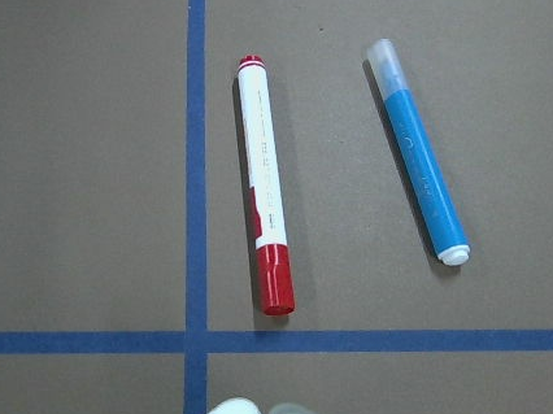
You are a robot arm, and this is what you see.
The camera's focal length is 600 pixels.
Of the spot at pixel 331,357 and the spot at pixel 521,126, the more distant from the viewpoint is the spot at pixel 521,126.
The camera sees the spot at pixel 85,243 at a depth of 284 millimetres.
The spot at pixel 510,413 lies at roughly 269 millimetres from the camera.
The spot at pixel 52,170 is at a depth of 299 millimetres.
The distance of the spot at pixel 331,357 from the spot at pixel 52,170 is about 166 millimetres.
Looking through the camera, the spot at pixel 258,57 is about 330 millimetres away.
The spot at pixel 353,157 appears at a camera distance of 320 millimetres.
